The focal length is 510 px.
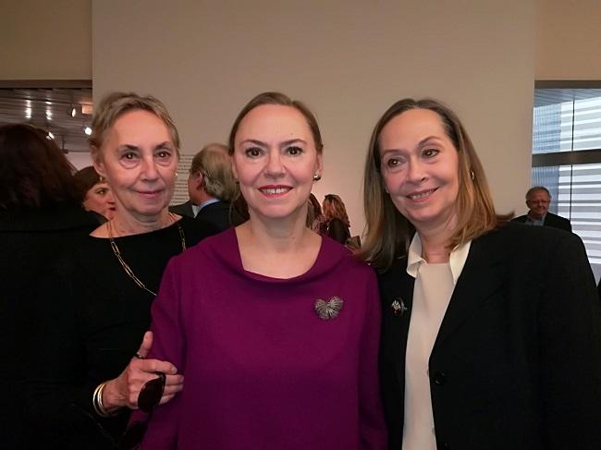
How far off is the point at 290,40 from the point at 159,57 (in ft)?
4.75

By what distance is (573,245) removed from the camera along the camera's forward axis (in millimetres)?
1350

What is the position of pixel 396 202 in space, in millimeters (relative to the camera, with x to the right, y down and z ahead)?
(299, -69, 1580)

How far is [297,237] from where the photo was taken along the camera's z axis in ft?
5.09

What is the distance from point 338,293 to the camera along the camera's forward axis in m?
1.48

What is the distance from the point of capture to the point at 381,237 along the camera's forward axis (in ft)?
5.68

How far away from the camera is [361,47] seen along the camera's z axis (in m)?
5.44

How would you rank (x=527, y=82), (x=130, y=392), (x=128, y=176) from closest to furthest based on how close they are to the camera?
(x=130, y=392) < (x=128, y=176) < (x=527, y=82)

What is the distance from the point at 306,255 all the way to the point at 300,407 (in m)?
0.44

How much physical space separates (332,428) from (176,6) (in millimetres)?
5253

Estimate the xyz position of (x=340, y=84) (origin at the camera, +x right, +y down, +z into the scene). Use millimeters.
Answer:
(436, -1523, 5473)

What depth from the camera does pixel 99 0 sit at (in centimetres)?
558

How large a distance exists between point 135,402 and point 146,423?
0.14 m

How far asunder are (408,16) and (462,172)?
442 cm

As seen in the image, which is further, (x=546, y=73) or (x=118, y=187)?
(x=546, y=73)

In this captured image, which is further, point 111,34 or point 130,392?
point 111,34

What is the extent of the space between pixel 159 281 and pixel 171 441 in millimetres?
480

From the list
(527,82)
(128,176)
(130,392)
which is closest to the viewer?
(130,392)

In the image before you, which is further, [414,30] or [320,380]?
[414,30]

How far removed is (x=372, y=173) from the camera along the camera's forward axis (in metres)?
1.75

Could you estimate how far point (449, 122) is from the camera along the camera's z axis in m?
1.57

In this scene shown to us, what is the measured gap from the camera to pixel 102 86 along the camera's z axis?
5.62m

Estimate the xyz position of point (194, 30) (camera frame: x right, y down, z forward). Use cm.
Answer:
(-115, -211, 549)
